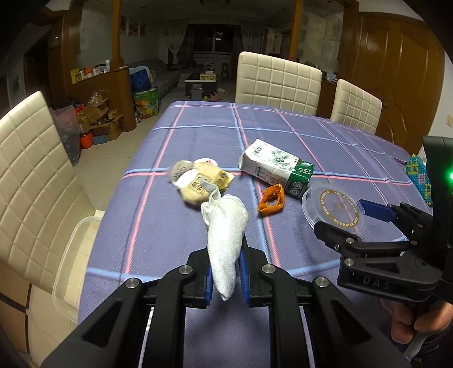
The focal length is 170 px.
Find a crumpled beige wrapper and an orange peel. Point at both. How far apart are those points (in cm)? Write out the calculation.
Crumpled beige wrapper: pixel (196, 183), depth ≈ 20.4 cm
Orange peel: pixel (272, 199), depth ≈ 23.5 cm
Offset across the image ≈ 10.1 cm
Depth offset = 23.5 - 20.4 = 3.1 cm
Straight-line distance = sqrt(offset across the image^2 + depth offset^2) = sqrt(10.1^2 + 3.1^2) = 10.6 cm
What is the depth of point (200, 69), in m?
4.339
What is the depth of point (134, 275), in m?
0.145
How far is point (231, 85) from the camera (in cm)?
407.1
